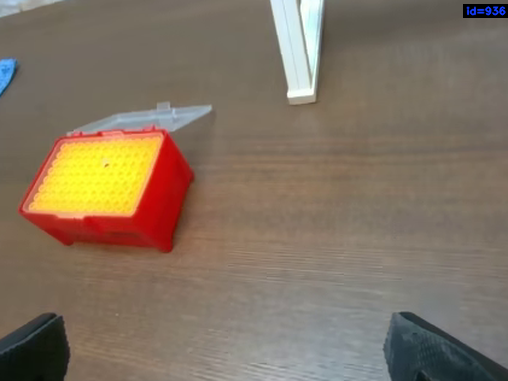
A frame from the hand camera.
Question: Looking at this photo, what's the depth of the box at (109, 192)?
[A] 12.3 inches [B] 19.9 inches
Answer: [A]

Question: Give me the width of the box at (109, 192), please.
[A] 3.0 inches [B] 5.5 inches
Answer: [B]

